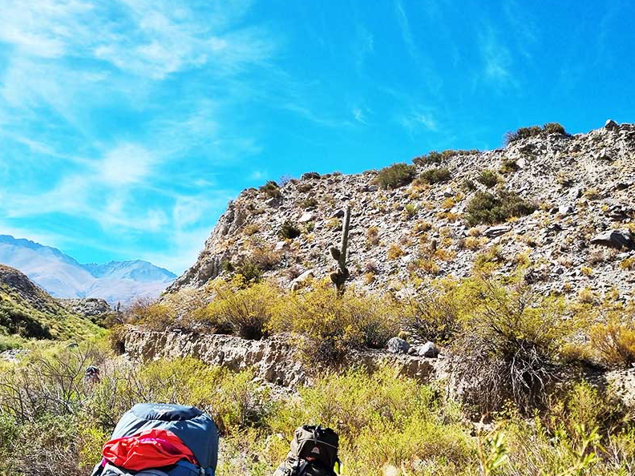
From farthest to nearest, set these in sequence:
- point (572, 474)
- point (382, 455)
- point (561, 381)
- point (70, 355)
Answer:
1. point (70, 355)
2. point (561, 381)
3. point (382, 455)
4. point (572, 474)

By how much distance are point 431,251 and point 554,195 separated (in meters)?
4.92

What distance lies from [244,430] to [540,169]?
16.2 metres

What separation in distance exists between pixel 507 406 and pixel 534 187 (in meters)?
12.9

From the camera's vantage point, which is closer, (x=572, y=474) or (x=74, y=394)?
(x=572, y=474)

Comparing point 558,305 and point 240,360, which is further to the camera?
point 240,360

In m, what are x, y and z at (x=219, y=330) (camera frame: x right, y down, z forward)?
(-2.54, 2.41, 11.44)

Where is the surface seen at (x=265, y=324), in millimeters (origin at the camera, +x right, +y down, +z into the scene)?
(-1200, 2030, 10265)

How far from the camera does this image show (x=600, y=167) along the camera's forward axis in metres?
16.7

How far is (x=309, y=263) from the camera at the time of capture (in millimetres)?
16877

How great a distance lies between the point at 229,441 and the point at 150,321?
26.5 ft

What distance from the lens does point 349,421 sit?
641 cm

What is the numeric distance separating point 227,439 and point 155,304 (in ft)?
28.9

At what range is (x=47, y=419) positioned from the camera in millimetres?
5247

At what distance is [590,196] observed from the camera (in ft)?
47.6

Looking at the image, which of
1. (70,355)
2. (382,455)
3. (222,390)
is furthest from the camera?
(70,355)

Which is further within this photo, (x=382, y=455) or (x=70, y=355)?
(x=70, y=355)

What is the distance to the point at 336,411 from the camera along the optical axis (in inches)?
258

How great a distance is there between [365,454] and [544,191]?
14.2 m

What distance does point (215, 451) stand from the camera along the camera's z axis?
9.00ft

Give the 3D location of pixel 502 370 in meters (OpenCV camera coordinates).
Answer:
(2.64, 1.91, 6.32)

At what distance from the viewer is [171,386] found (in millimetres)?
7230

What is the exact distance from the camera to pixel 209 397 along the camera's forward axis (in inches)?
291
